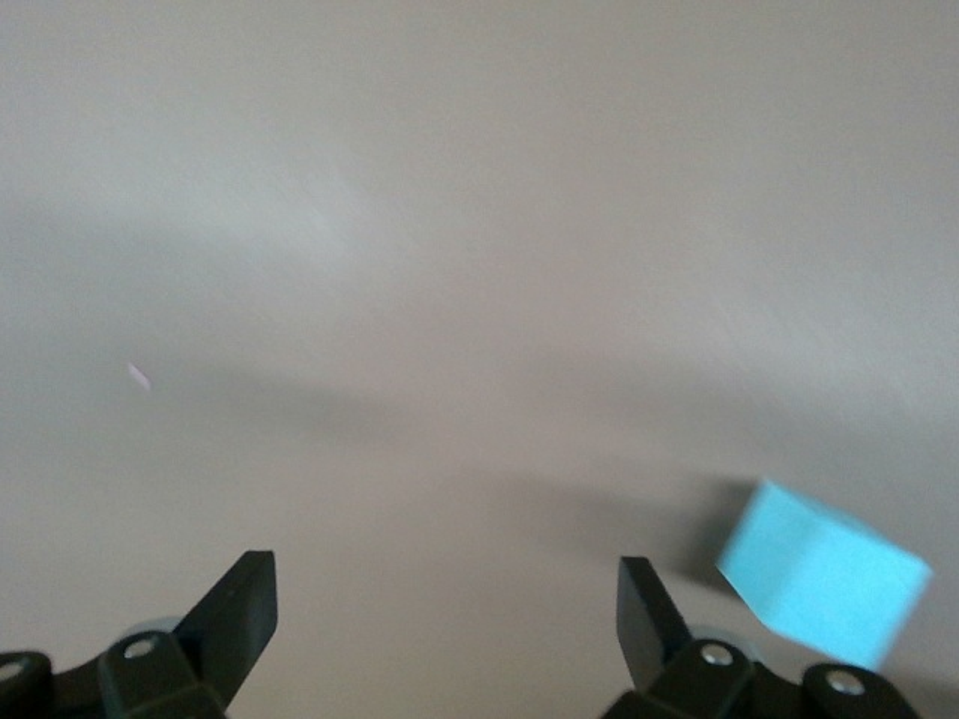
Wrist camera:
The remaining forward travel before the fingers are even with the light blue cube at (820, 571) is 110mm.
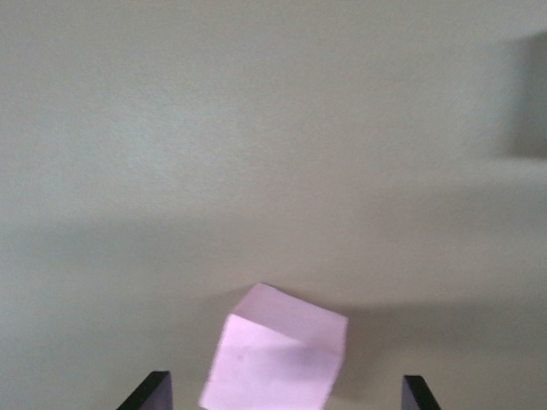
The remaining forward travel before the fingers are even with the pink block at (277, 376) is 39mm.
